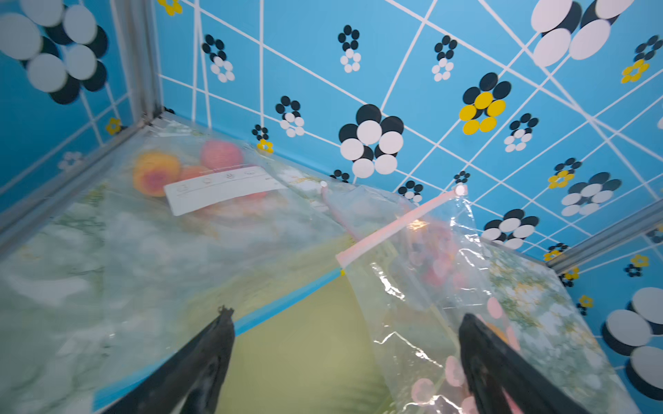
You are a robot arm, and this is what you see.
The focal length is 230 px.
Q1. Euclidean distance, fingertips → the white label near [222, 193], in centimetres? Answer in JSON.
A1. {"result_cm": 27.0}

